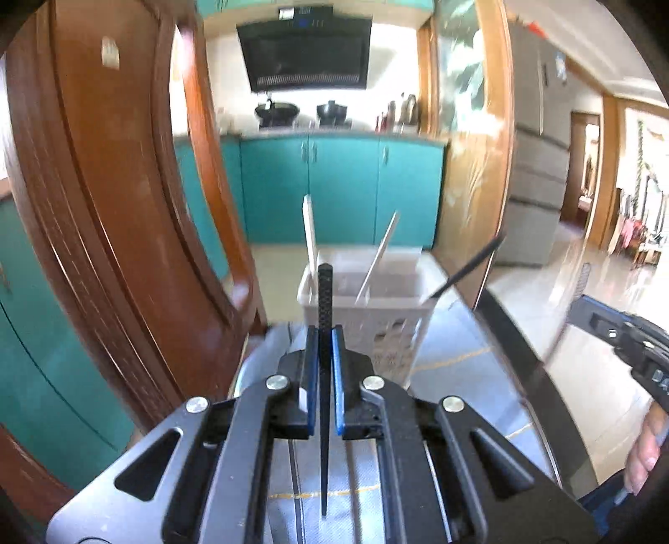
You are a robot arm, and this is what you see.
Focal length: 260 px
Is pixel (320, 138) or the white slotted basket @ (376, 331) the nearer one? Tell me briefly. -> Pretty sure it's the white slotted basket @ (376, 331).
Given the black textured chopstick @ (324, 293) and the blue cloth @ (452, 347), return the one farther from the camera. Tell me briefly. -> I'd go with the blue cloth.
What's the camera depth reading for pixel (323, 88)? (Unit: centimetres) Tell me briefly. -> Maybe 158.0 centimetres.
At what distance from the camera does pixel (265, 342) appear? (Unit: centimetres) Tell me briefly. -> 37.2 centimetres.
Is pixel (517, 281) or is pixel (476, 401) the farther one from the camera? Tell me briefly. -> That's pixel (517, 281).
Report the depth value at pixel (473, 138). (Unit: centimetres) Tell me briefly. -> I'd estimate 103.3 centimetres.
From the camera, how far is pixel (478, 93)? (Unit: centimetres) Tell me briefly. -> Depth: 88.4 centimetres.
